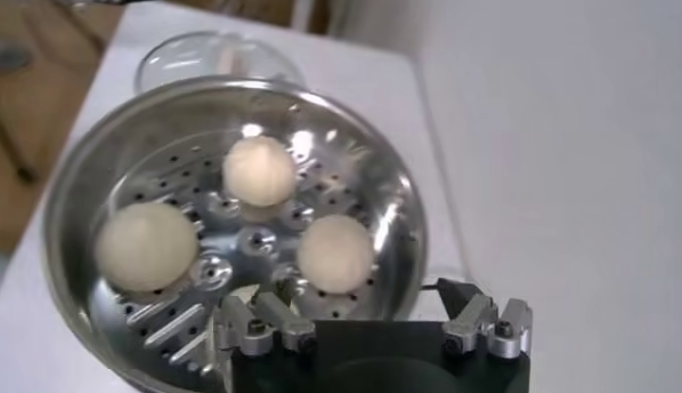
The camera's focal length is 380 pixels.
Along the camera's viewing axis, the steamer @ x=66, y=202 is 0.279 meters out.
Along the camera's viewing axis, the point at x=512, y=169 is 0.536 meters out.
The point at x=371, y=266 is at a depth of 0.361 meters.
In this image, the depth of the point at x=41, y=152 is roughly 1.376 meters.
The point at x=305, y=190 has a depth from the camera of 0.414 meters.
